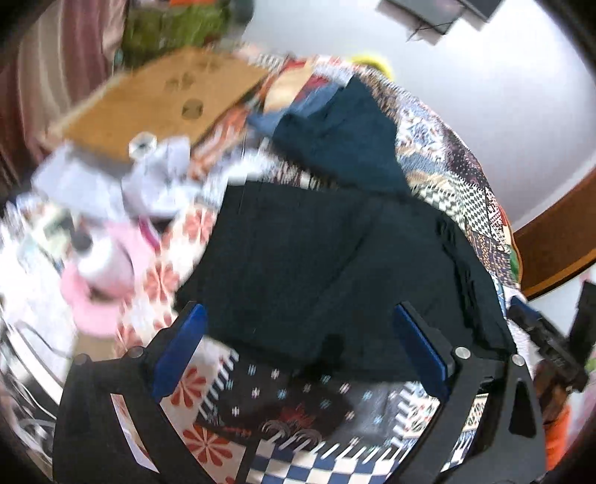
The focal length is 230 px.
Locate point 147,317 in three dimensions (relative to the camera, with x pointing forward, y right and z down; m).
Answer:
(0.176, -0.146, 0.075)

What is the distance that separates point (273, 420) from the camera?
125 mm

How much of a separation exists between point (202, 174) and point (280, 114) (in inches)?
6.80

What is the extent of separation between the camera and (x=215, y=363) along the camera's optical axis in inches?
6.36

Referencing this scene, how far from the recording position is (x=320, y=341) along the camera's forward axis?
0.165 meters

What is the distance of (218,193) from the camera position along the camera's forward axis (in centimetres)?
26.7

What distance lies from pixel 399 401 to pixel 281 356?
0.100m

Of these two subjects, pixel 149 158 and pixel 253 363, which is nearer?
pixel 253 363

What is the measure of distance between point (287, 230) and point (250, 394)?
154 mm

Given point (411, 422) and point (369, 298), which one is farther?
point (369, 298)

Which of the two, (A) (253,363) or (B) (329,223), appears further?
(B) (329,223)

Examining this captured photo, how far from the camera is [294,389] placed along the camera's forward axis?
0.144 meters

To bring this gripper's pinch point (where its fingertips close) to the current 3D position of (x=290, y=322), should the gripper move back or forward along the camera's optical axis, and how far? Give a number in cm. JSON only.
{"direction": "forward", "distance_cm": 4.3}

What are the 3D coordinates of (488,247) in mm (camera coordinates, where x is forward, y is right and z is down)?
(455, 499, 20)

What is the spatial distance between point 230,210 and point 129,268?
0.181m

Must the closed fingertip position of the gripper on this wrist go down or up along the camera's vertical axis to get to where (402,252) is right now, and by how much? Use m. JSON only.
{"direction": "up", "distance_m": 0.022}

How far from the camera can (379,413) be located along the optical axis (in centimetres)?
12.5

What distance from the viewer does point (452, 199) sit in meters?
0.373

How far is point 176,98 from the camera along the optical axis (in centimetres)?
36.8

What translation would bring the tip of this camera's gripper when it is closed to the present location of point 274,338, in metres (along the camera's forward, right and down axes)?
(0.034, -0.019, 0.041)

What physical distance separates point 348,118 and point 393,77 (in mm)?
1172

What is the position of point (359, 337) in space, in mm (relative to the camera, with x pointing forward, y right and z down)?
(167, 48, 78)

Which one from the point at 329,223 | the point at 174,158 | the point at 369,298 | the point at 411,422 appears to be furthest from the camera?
the point at 174,158

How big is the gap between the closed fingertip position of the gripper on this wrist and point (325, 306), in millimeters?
62

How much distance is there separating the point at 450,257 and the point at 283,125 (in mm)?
307

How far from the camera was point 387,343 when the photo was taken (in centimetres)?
16.3

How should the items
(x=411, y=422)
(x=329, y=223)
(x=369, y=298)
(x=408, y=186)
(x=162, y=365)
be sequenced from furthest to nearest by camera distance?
(x=408, y=186) → (x=329, y=223) → (x=369, y=298) → (x=411, y=422) → (x=162, y=365)
